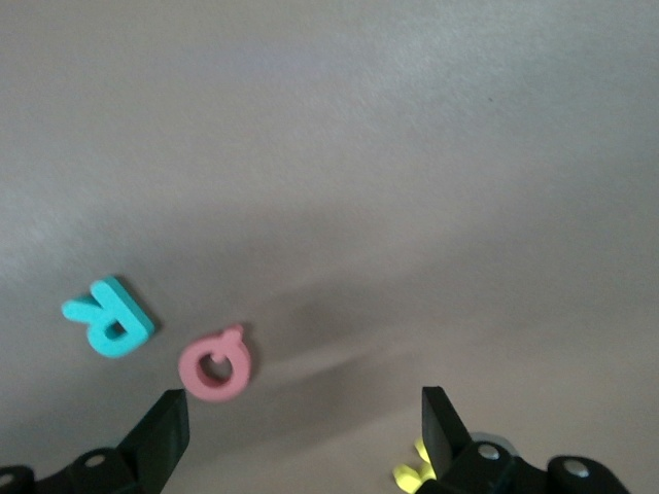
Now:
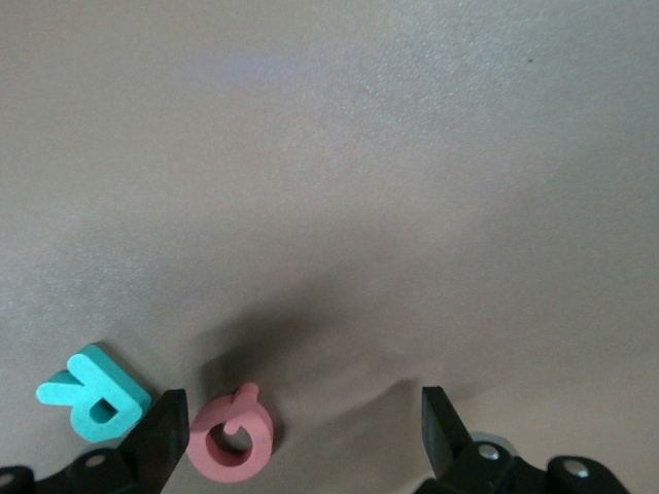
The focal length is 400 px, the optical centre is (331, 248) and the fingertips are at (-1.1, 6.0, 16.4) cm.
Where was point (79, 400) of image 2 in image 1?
[97, 320]
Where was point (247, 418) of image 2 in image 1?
[231, 352]
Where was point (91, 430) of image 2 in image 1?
[103, 345]
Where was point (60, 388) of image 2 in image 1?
[82, 307]
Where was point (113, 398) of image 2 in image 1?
[125, 322]
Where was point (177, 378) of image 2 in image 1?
[178, 312]
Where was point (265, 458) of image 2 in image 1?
[243, 385]
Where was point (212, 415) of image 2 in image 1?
[203, 346]
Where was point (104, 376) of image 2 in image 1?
[119, 302]
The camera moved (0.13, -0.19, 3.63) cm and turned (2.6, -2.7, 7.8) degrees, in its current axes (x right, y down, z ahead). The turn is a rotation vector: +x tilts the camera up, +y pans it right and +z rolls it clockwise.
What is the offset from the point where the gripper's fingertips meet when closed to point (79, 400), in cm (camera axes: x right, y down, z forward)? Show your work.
Same point in image 1: (97, 320)
Lens distortion: small
Corrected for the turn = (97, 320) rotated by (-2.6, 2.7, -7.8) degrees = (132, 366)
Parallax in x = 132 - 79 = 53 px
Pixels from centre = 132 - 331 = -199 px
Depth = (focal length * move right - pixels from centre * move ahead) / parallax = (400 * 0.13 - (-199) * 3.63) / 53 = (52 - (-722.37)) / 53 = 774.37 / 53 = 14.6 cm
Right of the camera = (x - centre x) * depth / focal length = (79 - 331) * 14.6 / 400 = -9.2 cm
Down from the camera = (y - centre y) * depth / focal length = (400 - 248) * 14.6 / 400 = 5.5 cm
Offset = (right, down, depth) - fingertips = (-9.2, 5.5, 14.6) - (-1.1, 6.0, 16.4) = (-8.1, -0.5, -1.8) cm
Is that point where the fingertips would close? no
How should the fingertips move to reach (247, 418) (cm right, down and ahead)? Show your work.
Same point in image 1: (231, 352)
Lens distortion: small
Corrected for the turn = (231, 352) rotated by (-2.6, 2.7, -7.8) degrees = (266, 382)
Parallax in y = 382 - 418 = -36 px
Pixels from centre = 382 - 248 = 134 px
Depth = (focal length * move down - pixels from centre * move ahead) / parallax = (400 * (-0.19) - 134 * 3.63) / (-36) = (-76 - 486.42) / (-36) = -562.42 / (-36) = 15.6 cm
Right of the camera = (x - centre x) * depth / focal length = (247 - 331) * 15.6 / 400 = -3.3 cm
Down from the camera = (y - centre y) * depth / focal length = (418 - 248) * 15.6 / 400 = 6.6 cm
Offset = (right, down, depth) - fingertips = (-3.3, 6.6, 15.6) - (-1.1, 6.0, 16.4) = (-2.2, 0.6, -0.8) cm
Is that point where the fingertips would close? maybe
